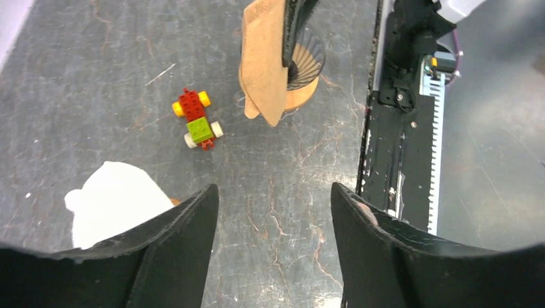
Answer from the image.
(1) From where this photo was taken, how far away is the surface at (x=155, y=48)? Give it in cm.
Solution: The surface at (x=155, y=48) sits 54.3cm from the camera.
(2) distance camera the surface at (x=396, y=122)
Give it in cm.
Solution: In camera coordinates, the surface at (x=396, y=122) has a depth of 49.2cm.
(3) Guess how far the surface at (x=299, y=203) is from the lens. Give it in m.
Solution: Seen from the camera, the surface at (x=299, y=203) lies at a depth of 0.463m.
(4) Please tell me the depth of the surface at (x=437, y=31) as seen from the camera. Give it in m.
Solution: In this image, the depth of the surface at (x=437, y=31) is roughly 0.399m.
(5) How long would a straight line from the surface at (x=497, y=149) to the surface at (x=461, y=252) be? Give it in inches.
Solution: From the surface at (x=497, y=149) to the surface at (x=461, y=252) it is 21.1in.
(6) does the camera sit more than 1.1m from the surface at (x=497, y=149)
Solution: no
